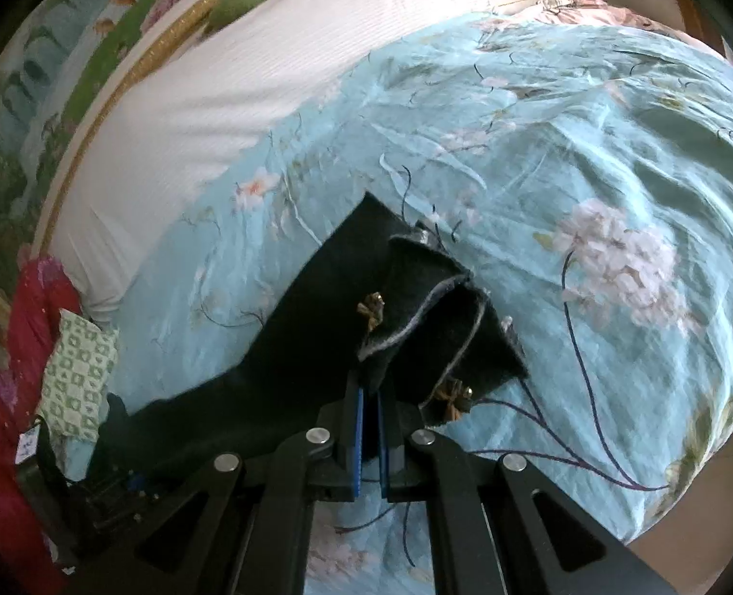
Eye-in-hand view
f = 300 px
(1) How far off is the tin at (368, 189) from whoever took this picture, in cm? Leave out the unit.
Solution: tin not found
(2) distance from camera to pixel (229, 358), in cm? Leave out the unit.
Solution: 27.0
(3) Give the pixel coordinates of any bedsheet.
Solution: (562, 154)
